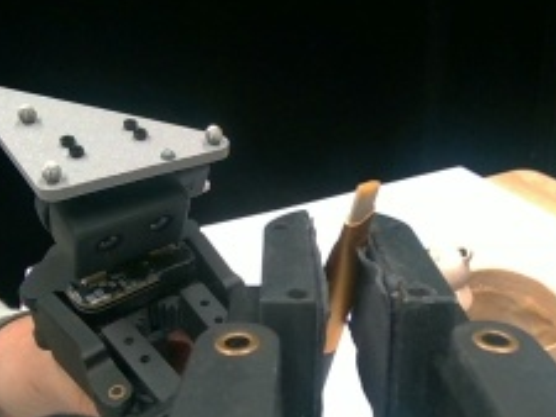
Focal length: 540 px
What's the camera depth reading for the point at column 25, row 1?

About 804 mm.

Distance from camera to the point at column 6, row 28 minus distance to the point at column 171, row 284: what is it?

About 602 mm further away.

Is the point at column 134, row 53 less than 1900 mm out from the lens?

Yes

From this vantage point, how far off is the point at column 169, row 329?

That's 206 mm.

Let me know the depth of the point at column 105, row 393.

I'd estimate 163 mm.

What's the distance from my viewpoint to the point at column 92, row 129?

The point at column 92, row 129 sits about 181 mm away.

